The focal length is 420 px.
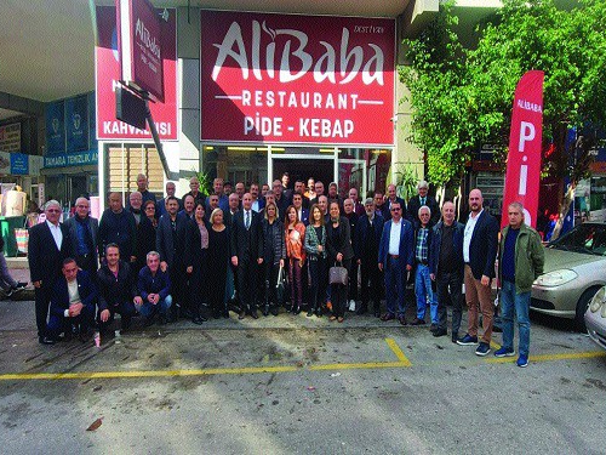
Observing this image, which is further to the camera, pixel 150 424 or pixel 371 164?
pixel 371 164

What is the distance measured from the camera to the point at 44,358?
16.2 ft

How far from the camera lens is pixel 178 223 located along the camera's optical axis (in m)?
6.30

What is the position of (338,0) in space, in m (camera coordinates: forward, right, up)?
(9.63, 0.83, 5.23)

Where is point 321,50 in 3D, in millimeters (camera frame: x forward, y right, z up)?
(10382, 474, 4400)

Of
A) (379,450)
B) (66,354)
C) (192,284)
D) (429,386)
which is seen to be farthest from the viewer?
(192,284)

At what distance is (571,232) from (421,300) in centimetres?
328

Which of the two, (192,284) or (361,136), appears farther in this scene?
(361,136)

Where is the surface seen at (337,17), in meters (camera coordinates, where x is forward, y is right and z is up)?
(10.37, 0.86, 5.21)

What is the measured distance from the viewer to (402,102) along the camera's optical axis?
401 inches

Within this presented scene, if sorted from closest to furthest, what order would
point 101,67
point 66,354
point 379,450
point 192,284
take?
point 379,450 < point 66,354 < point 192,284 < point 101,67

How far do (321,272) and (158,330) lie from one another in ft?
8.20

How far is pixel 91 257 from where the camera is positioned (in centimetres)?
610

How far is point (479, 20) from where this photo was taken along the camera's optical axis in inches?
391

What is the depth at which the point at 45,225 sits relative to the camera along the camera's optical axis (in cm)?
558

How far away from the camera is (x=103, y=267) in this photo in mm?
5659

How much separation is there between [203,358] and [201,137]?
6679 mm

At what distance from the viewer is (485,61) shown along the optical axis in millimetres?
8091

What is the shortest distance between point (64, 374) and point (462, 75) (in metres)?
8.68

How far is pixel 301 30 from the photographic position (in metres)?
10.3

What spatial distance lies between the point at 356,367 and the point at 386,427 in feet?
4.00

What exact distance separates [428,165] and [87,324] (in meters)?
7.83

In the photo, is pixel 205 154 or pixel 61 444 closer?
pixel 61 444
